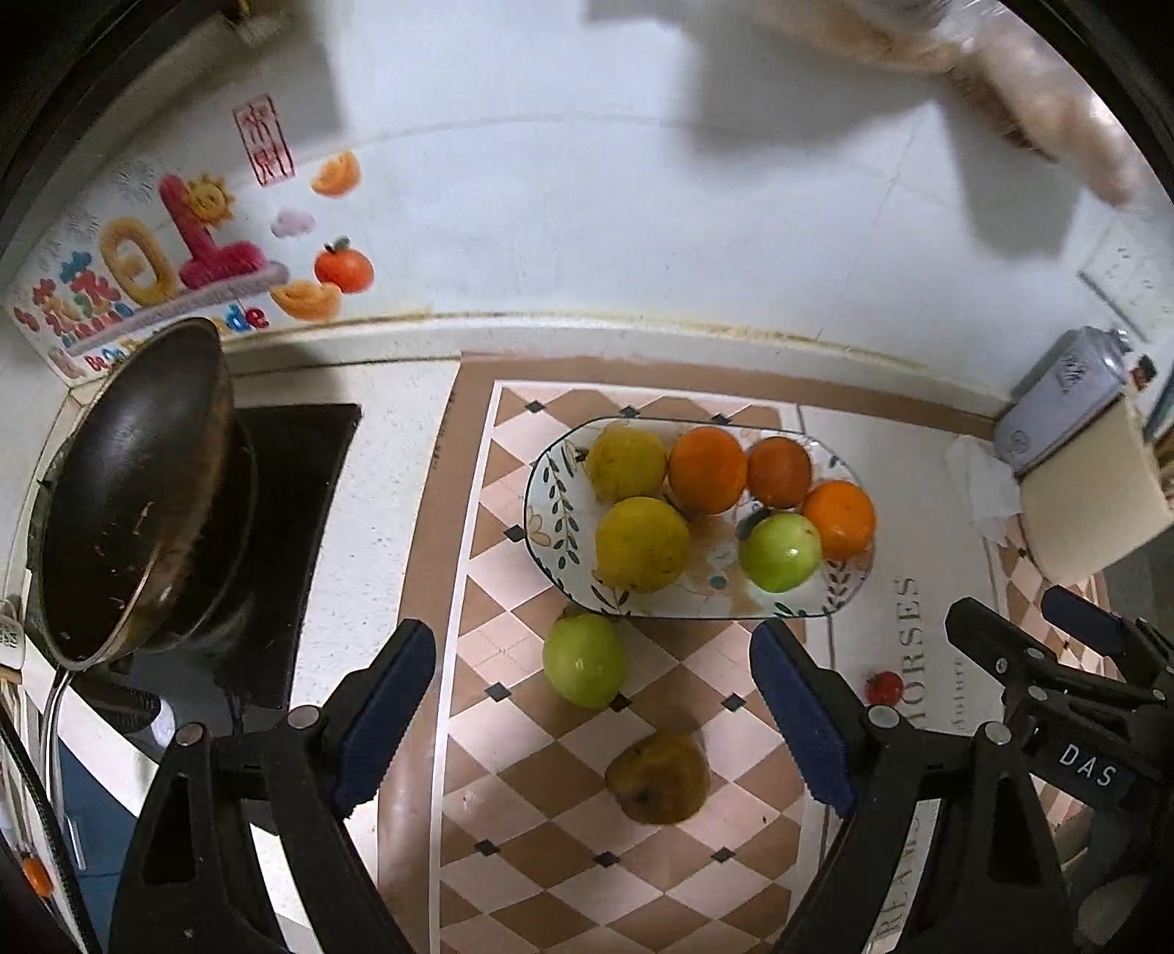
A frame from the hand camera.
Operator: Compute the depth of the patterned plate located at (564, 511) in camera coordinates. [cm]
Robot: 33.3 cm
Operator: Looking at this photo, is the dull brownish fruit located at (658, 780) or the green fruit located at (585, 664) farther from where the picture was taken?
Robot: the green fruit
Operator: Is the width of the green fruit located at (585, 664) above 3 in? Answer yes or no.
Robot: no
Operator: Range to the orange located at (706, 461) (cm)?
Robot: 29.7 cm
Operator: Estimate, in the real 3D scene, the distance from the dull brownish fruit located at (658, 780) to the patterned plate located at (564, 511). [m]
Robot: 0.198 m
